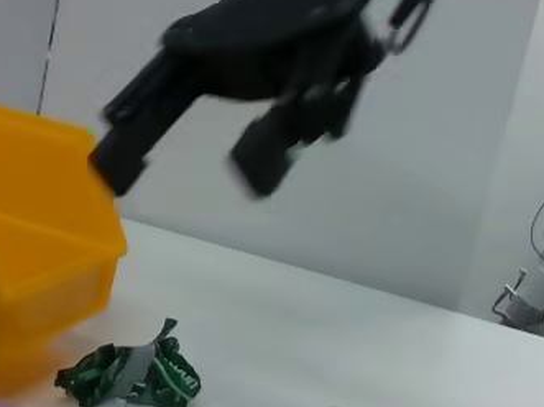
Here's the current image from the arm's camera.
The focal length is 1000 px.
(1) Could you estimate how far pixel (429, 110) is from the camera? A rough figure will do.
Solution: 33 in or so.
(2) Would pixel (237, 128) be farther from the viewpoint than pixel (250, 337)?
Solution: yes
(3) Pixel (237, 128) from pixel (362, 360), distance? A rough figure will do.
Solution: About 11 in apart.
